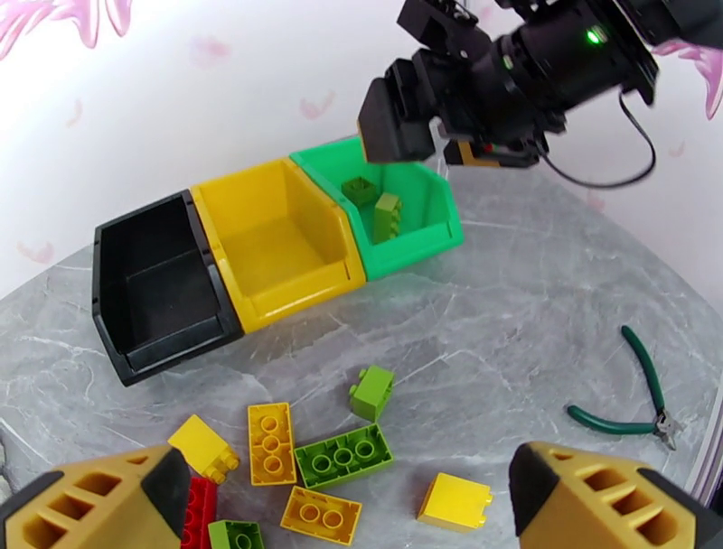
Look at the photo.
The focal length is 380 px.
To measure how far the yellow lego at pixel (207, 452) is from the gripper, holding the tape's zero end at the yellow lego at pixel (207, 452), which way would the tape run as seen from the camera, right or left? right
To drop the yellow lego at pixel (207, 452) out of the shot soonest, which way should the camera pan, left or right? right
